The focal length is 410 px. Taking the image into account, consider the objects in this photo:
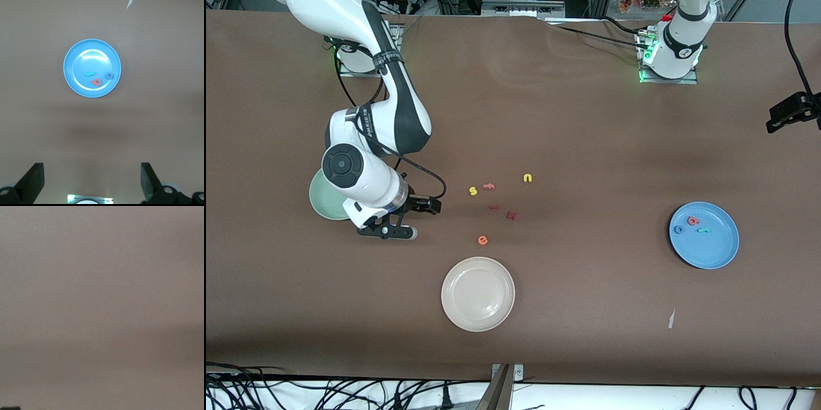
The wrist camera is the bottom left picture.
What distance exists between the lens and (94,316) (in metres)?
0.314

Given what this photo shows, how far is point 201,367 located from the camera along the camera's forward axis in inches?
12.10

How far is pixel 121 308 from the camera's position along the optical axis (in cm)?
30.7

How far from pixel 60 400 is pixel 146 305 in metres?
0.109

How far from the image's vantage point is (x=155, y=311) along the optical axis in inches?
11.86

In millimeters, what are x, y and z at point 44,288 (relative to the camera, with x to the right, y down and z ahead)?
(-42, -16, 315)

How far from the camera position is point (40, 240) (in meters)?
0.304

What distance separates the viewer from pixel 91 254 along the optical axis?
0.980ft

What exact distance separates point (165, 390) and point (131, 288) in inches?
3.42

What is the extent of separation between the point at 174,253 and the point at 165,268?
12mm

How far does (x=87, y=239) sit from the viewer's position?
0.296 metres

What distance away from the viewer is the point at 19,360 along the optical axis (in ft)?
1.117

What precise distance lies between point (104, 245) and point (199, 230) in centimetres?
6.9

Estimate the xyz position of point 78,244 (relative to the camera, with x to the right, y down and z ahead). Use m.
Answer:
(-0.016, -0.047, 0.298)

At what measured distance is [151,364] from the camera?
31.6cm

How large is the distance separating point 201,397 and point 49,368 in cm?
12.2

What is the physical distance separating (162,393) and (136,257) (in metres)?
0.110

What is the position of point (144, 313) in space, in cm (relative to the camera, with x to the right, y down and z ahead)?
(3.2, 0.4, 30.4)
